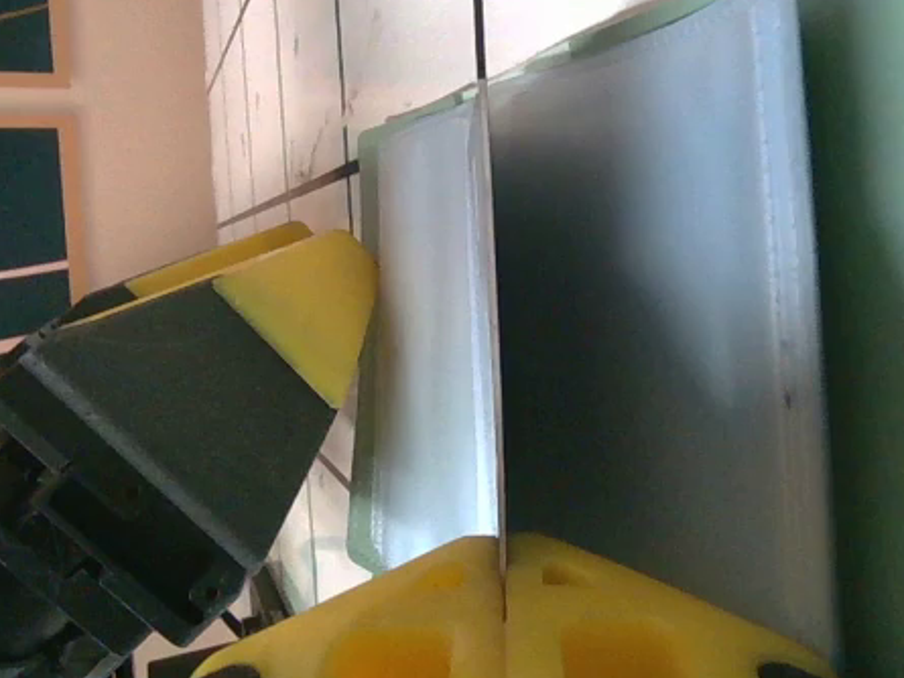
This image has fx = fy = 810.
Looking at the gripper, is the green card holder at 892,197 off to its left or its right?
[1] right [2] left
[1]
